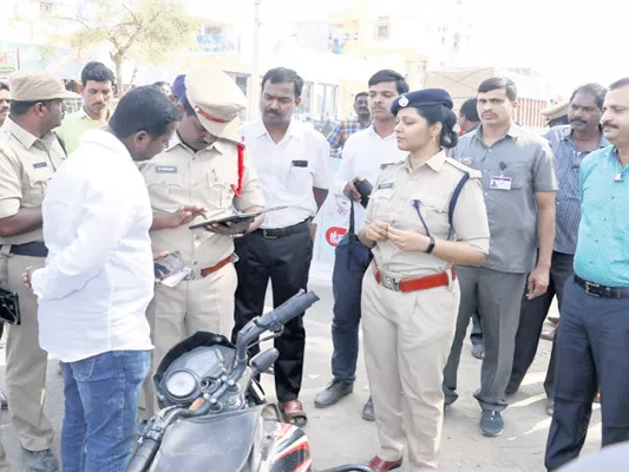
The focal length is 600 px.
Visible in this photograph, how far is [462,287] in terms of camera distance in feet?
12.6

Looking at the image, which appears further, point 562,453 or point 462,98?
point 462,98

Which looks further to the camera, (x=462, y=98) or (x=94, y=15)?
(x=94, y=15)

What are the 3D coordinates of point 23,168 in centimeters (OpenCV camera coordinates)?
(-150, -35, 302)

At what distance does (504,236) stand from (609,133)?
1079 mm

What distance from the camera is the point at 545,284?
12.3ft

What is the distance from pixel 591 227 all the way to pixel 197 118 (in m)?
1.98

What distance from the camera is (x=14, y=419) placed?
10.5 ft

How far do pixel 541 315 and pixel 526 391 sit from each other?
697mm

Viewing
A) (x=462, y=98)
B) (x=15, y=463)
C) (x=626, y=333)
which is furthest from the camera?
(x=462, y=98)

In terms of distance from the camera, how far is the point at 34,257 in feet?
10.1

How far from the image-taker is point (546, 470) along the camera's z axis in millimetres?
3350

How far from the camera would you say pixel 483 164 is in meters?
3.73

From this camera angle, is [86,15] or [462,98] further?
[86,15]

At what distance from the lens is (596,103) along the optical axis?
12.9 feet

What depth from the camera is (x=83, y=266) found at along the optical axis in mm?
2119

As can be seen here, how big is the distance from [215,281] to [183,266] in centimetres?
22

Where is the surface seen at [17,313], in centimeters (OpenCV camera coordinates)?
(-148, 39, 293)

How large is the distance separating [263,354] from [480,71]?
11597 mm

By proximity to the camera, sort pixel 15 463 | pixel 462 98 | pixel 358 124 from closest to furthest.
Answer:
pixel 15 463, pixel 358 124, pixel 462 98

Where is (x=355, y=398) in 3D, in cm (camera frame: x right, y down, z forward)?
(29, 115, 426)

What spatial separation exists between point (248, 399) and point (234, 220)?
1140 millimetres

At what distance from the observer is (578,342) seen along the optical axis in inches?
116
